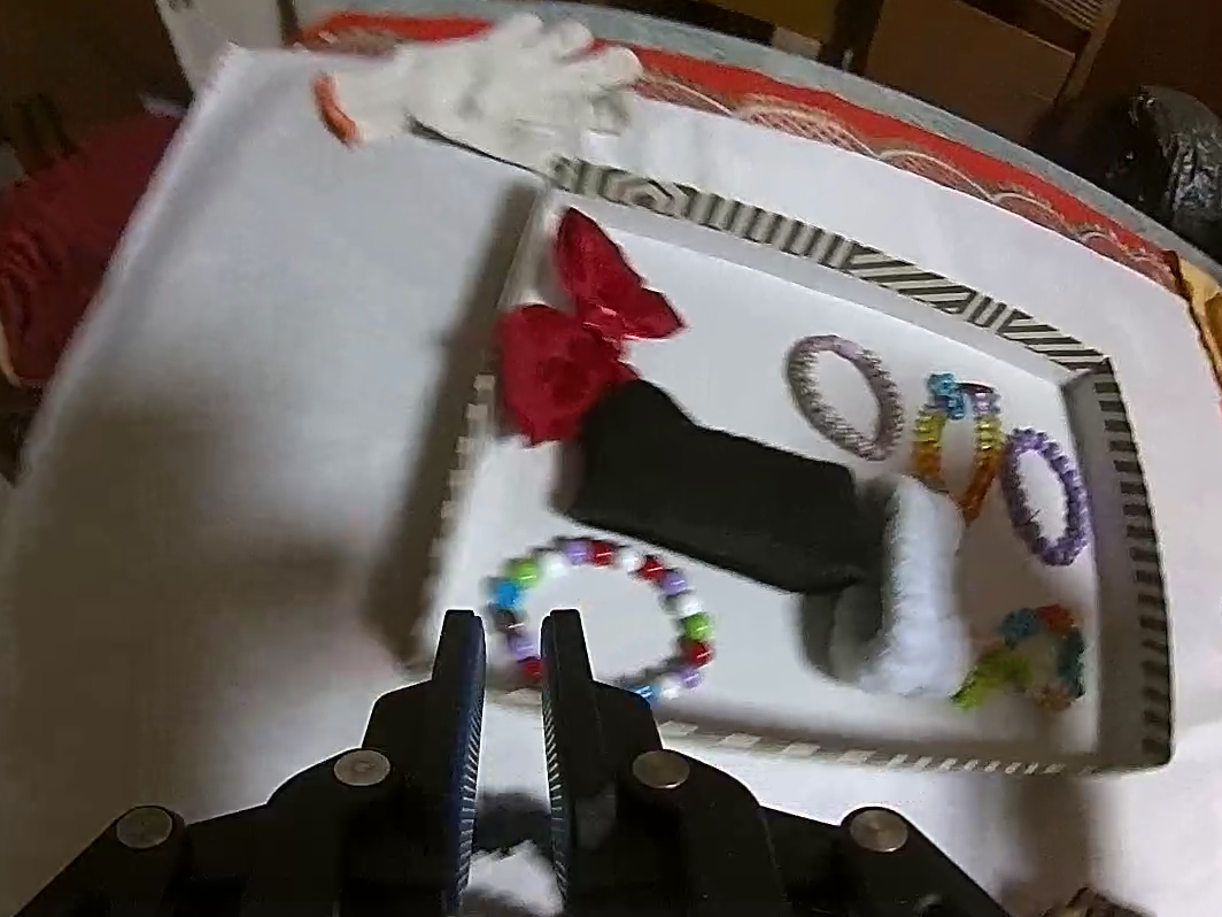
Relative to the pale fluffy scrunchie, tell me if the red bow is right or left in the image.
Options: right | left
left
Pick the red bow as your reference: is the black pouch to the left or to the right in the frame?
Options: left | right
right
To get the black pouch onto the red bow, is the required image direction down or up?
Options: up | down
up
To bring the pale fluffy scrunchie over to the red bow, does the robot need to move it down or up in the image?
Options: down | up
up
